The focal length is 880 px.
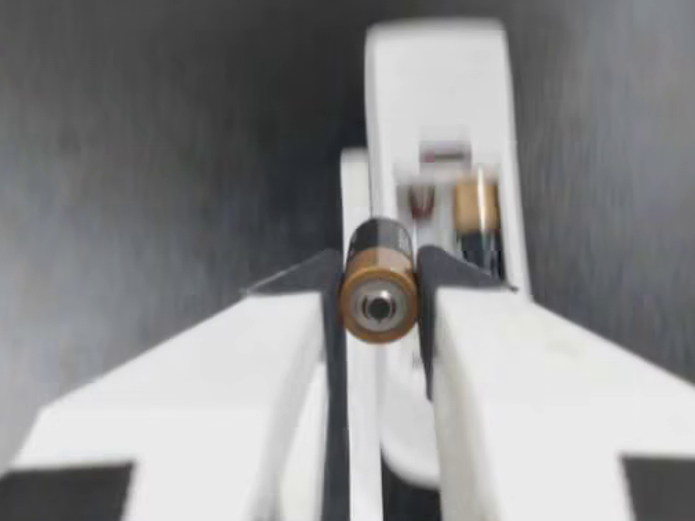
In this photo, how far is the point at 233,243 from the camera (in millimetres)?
288

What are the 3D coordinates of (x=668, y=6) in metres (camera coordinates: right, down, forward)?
(0.114, -0.091, 0.314)

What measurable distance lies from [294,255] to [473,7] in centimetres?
11.4

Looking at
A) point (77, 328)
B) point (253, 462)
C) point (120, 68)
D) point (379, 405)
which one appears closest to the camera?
point (253, 462)

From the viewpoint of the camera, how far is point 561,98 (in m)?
0.30

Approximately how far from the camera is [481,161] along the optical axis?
0.27 meters

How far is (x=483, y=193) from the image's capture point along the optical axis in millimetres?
264

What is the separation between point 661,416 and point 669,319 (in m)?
0.22

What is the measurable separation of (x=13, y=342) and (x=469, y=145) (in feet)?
0.51

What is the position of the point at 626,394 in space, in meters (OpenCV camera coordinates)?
(0.022, 0.011, 0.069)

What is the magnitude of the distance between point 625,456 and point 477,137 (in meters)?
0.21

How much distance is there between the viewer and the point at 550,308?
27.4 centimetres

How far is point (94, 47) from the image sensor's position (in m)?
0.32

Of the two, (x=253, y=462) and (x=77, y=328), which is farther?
(x=77, y=328)

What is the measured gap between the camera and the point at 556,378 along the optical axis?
7.2 centimetres

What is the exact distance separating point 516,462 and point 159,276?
9.24 inches

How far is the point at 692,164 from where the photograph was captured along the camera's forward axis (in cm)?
29.0

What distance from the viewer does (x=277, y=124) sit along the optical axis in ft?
1.00

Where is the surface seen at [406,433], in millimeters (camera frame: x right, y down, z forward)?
(16, 49, 246)

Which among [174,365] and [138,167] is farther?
[138,167]

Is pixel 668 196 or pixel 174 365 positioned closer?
pixel 174 365

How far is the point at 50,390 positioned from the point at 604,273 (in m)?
0.18

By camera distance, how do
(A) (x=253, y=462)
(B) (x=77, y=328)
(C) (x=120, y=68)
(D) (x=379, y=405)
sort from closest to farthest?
(A) (x=253, y=462) < (D) (x=379, y=405) < (B) (x=77, y=328) < (C) (x=120, y=68)
